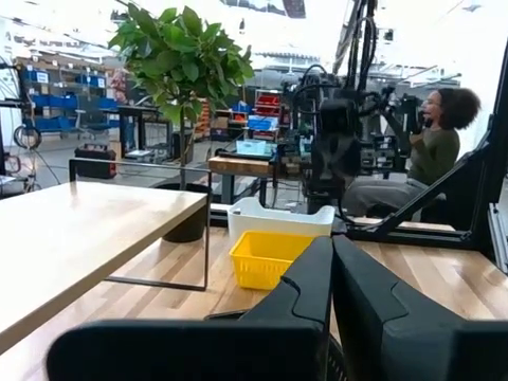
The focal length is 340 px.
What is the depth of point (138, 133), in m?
5.06
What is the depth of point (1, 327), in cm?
17.7
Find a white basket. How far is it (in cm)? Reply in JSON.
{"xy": [250, 217], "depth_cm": 60.3}
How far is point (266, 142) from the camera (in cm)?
223.1
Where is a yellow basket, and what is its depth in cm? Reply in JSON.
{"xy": [256, 264], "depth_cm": 50.5}
